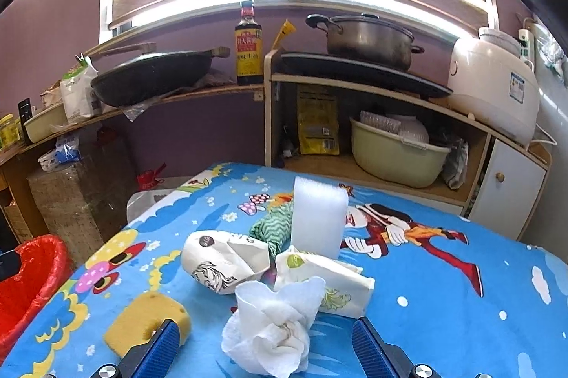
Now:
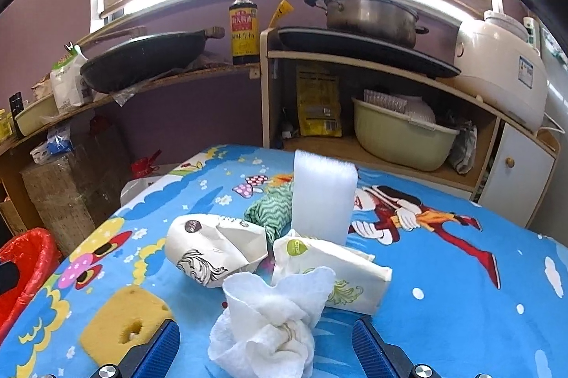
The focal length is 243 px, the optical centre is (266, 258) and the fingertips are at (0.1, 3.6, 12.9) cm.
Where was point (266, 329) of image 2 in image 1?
[270, 327]
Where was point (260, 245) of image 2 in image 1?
[263, 258]
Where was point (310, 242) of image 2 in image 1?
[307, 257]
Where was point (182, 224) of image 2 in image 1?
[197, 239]
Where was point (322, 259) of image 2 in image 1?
[317, 271]
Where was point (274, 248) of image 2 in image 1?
[276, 261]
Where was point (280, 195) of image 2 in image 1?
[281, 214]
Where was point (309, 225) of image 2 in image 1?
[306, 242]
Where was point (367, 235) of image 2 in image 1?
[358, 250]
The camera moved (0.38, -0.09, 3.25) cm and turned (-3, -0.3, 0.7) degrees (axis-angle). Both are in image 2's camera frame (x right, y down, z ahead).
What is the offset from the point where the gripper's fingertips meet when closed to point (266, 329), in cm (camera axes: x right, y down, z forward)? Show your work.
Same point in image 1: (270, 327)
Lens distortion: small
Without the rotation = (270, 327) rotated by (3, 0.3, -0.7) degrees = (272, 313)
Disparity in y = 313 - 329 = -16 px
Pixels from centre = 313 - 258 = 55 px
Depth = (focal length · move down - pixels from centre · move ahead) / disparity = (243 · (-0.09) - 55 · 3.25) / (-16) = (-21.87 - 178.75) / (-16) = -200.62 / (-16) = 12.5 cm
Right of the camera = (x - centre x) · depth / focal length = (266 - 266) · 12.5 / 243 = 0.0 cm
Down from the camera = (y - centre y) · depth / focal length = (329 - 258) · 12.5 / 243 = 3.7 cm
From the fingertips = (right, down, depth) - fingertips = (0.0, 3.7, 12.5) - (0.1, 3.6, 12.9) = (-0.1, 0.1, -0.4) cm
Would the fingertips close on that exact spot? yes
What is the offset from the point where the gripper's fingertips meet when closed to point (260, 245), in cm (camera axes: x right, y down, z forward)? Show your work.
Same point in image 1: (263, 258)
Lens distortion: small
Without the rotation = (263, 258) rotated by (3, 0.3, -0.7) degrees = (264, 245)
Disparity in x = 264 - 260 = 4 px, too small to triangulate
Estimated depth ≈ 20.4 cm
Right of the camera = (x - centre x) · depth / focal length = (260 - 266) · 20.4 / 243 = -0.5 cm
Down from the camera = (y - centre y) · depth / focal length = (245 - 258) · 20.4 / 243 = -1.1 cm
From the fingertips = (right, down, depth) - fingertips = (-0.5, -1.1, 20.4) - (0.1, 3.6, 12.9) = (-0.6, -4.7, 7.5) cm
Would the fingertips close on that exact spot? no
